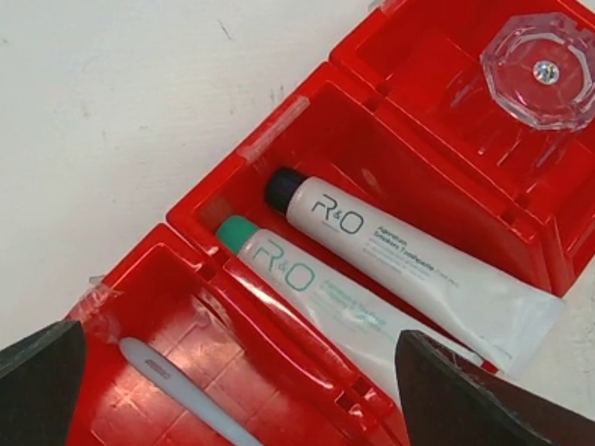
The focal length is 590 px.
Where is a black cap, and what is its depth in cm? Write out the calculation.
Pixel: (285, 181)
Edge pixels: (272, 205), (293, 170)
Span in the image = sqrt((293 - 272)^2 + (205 - 170)^2) = 41 px
Real span: about 2.3 cm
Depth = focal length * real span / span in the image = 590 * 2.3 / 41 = 33.1 cm
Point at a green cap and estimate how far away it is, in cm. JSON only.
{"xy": [235, 231], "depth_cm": 33.3}
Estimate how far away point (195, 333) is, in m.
0.346
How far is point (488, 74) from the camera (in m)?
0.288
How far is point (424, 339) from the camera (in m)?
0.132
